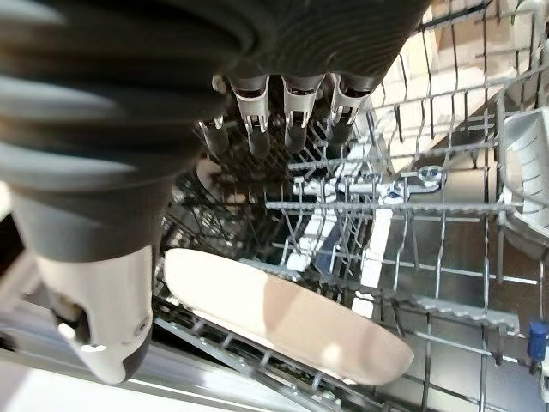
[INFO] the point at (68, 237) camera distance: 56 mm
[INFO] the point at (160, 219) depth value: 71 mm
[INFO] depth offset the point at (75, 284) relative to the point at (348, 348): -84 mm
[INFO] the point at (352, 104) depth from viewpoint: 128 mm
